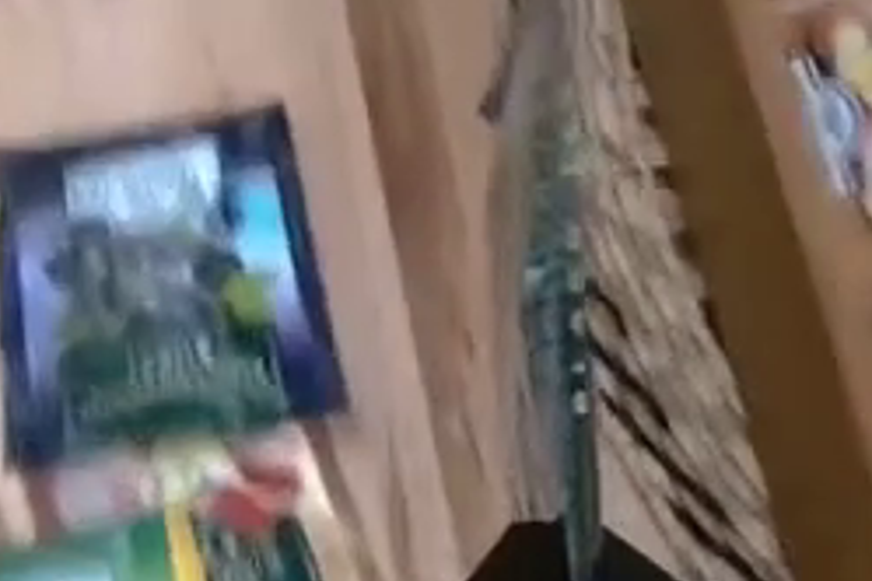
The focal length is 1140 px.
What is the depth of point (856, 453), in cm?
19.6
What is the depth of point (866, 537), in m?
0.197
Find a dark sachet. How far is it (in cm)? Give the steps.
Location: (169, 341)
Opposite edges: (1, 309), (312, 261)
Apparent span = √((312 − 1)² + (309 − 261)²) = 315 px
Actual span ≈ 6.3 cm
Distance = focal length × actual span ÷ apparent span = 1140 × 6.3 ÷ 315 = 22.8 cm
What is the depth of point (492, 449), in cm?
23.6
